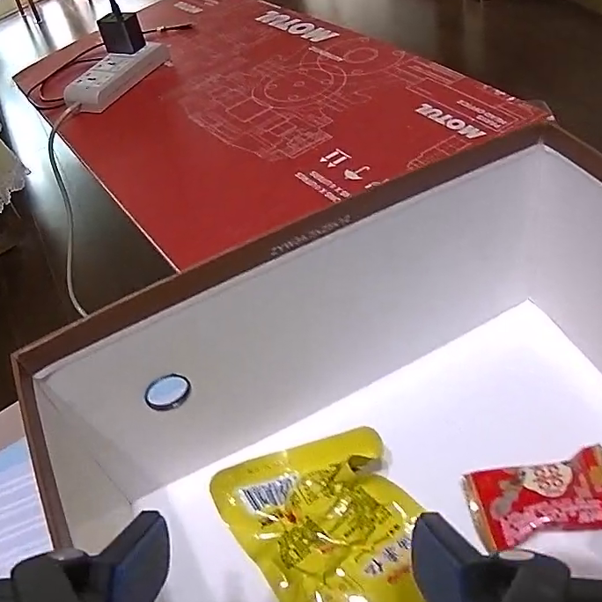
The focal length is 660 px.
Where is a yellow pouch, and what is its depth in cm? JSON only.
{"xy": [328, 554], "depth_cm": 26.5}
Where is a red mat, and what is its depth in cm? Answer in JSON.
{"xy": [303, 97], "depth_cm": 71.2}
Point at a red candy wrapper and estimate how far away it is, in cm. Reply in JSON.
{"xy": [546, 497], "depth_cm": 26.2}
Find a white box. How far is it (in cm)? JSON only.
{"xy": [391, 297], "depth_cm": 28.9}
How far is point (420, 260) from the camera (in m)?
0.281
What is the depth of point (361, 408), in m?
0.321
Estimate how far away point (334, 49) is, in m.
0.777
